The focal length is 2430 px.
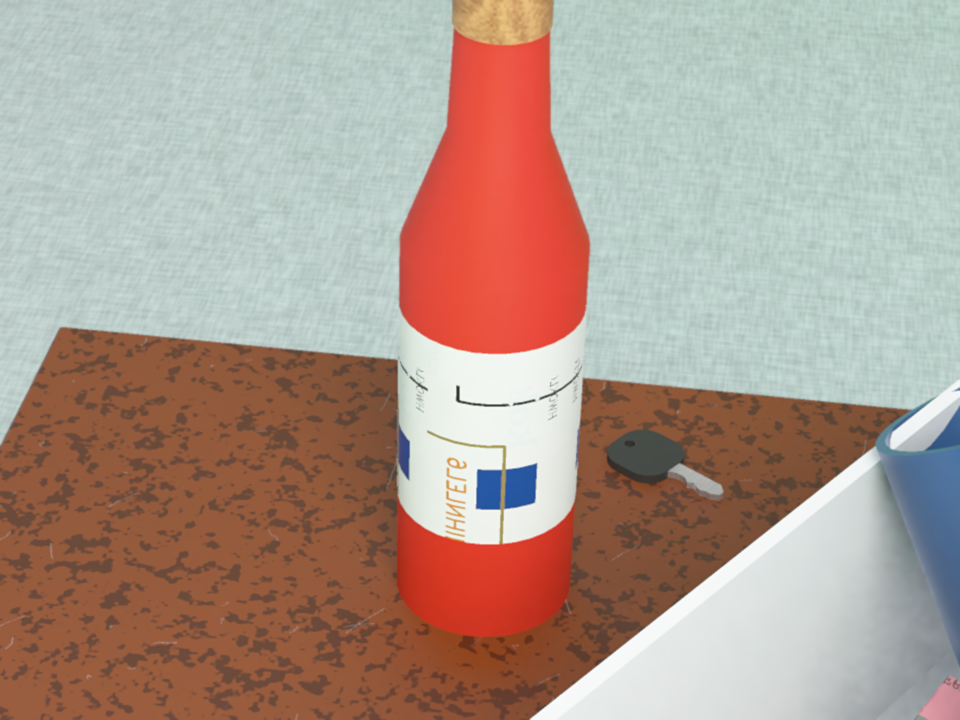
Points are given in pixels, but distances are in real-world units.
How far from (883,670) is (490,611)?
131 mm

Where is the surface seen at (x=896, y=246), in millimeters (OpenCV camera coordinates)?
(435, -119, 2541)

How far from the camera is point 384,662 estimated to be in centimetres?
80.5

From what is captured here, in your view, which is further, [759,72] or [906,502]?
[759,72]

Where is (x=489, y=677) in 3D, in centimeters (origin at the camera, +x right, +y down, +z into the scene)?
(0.3, 10.4, 80.0)

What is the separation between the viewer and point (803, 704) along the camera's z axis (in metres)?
0.73

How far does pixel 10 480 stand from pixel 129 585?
76 mm

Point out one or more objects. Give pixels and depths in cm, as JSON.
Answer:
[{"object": "key", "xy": [657, 462], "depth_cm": 89.4}]

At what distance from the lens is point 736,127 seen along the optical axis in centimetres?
274.4

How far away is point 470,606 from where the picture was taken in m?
0.81

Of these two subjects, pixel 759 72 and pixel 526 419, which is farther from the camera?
pixel 759 72

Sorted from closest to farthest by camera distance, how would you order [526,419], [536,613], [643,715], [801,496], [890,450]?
[643,715]
[890,450]
[526,419]
[536,613]
[801,496]

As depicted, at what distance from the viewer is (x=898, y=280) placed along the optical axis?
2.49 meters

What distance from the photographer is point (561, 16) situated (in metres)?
2.96

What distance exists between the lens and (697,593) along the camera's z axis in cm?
65.2

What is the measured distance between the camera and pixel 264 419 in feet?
3.00

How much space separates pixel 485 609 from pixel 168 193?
183.2 cm

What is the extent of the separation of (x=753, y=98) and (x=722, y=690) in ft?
7.12
